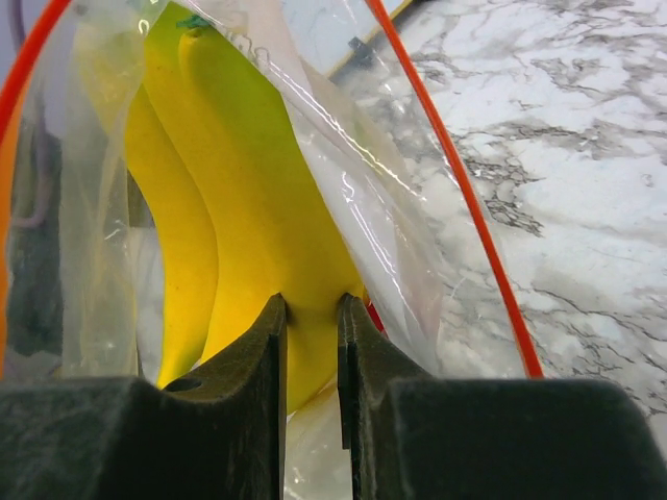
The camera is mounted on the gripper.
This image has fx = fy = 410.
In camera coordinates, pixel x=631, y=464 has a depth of 3.0 cm.
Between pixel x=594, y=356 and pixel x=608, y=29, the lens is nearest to pixel x=594, y=356.
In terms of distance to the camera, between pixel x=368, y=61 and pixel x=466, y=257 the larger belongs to pixel x=368, y=61.
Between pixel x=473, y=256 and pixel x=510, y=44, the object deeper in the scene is pixel x=510, y=44.
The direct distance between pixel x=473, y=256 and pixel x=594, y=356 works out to 11.2 cm.
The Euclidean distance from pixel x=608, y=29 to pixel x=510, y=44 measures 9.3 cm.
